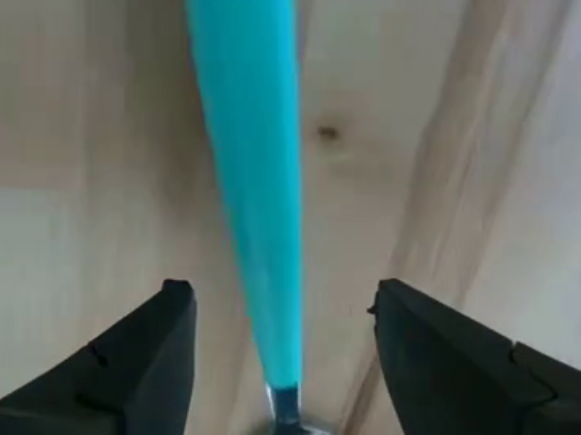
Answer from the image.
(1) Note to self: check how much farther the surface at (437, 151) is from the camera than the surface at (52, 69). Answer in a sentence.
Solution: The distance from the camera to the surface at (437, 151) exceeds that to the surface at (52, 69) by 1.0 inches.
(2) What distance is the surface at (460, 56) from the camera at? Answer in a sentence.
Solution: The distance from the camera to the surface at (460, 56) is 4.6 inches.
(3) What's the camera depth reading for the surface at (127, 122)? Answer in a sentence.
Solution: The surface at (127, 122) lies at roughly 4.4 inches from the camera.
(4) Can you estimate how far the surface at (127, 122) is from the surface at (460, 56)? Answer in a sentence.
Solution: The straight-line distance between the surface at (460, 56) and the surface at (127, 122) is 2.9 inches.
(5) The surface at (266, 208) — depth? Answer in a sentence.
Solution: The camera sees the surface at (266, 208) at a depth of 4.4 inches.
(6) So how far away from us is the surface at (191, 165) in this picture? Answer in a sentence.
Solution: In this image, the depth of the surface at (191, 165) is roughly 4.7 inches.
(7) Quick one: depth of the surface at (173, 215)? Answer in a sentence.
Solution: The camera is separated from the surface at (173, 215) by 4.9 inches.
